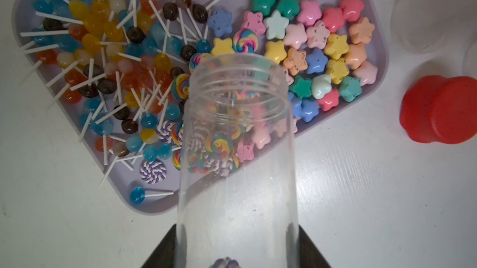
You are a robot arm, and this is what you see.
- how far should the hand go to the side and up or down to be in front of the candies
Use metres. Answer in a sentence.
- The move is 0.077 m to the right and 0.078 m up.
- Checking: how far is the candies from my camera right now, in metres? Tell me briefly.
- 0.180 m or so.
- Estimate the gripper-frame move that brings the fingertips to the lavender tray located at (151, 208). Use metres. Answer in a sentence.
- In the gripper frame, the offset from the fingertips to the lavender tray located at (151, 208) is 0.092 m to the left, 0.071 m down and 0.078 m forward.
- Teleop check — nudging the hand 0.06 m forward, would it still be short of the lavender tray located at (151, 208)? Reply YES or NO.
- YES
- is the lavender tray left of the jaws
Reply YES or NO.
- YES
